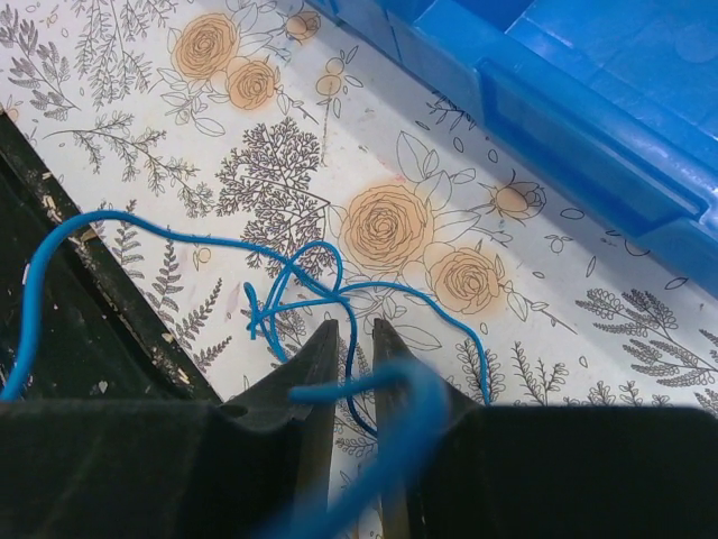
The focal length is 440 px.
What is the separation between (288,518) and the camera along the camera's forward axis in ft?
0.204

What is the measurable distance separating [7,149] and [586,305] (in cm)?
34.7

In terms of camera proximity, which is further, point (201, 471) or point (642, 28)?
point (642, 28)

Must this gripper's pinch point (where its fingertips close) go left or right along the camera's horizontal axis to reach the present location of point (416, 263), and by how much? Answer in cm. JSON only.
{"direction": "right", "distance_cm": 2.5}

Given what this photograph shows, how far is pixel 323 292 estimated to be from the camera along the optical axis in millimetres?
195

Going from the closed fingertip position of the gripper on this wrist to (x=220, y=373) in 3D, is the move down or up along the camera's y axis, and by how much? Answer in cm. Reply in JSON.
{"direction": "down", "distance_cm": 2.6}

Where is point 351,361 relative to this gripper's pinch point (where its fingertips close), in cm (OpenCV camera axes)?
(-0.2, 1.7, 3.7)

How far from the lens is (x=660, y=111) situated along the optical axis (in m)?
0.167

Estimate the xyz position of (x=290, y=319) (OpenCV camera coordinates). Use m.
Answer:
(-0.031, 0.020, 0.198)

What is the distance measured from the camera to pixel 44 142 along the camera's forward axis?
0.850 ft

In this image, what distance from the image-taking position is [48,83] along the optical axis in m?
0.266

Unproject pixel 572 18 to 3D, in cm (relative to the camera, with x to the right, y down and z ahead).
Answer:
(8.9, -10.6, 18.1)

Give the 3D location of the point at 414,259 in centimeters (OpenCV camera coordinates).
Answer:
(2.3, -0.6, 18.6)

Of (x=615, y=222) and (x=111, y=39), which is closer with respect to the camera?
(x=615, y=222)

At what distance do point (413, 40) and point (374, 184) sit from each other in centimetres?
6.3

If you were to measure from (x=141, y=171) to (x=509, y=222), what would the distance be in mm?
190

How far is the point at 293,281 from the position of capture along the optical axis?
20.0 cm

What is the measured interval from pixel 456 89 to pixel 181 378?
0.180 metres

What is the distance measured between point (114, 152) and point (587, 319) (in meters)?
0.250

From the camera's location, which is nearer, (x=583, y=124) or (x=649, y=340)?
(x=583, y=124)

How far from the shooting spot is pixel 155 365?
0.728ft

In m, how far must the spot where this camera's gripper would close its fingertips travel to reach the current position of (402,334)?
0.039

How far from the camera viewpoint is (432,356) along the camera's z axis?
178 mm

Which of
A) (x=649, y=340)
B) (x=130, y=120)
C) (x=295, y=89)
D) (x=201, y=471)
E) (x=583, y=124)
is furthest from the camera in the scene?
(x=130, y=120)

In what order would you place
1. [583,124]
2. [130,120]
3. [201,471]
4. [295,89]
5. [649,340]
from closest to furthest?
[201,471] < [583,124] < [649,340] < [295,89] < [130,120]

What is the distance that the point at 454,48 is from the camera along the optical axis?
137mm

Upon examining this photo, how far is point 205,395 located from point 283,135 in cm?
13.1
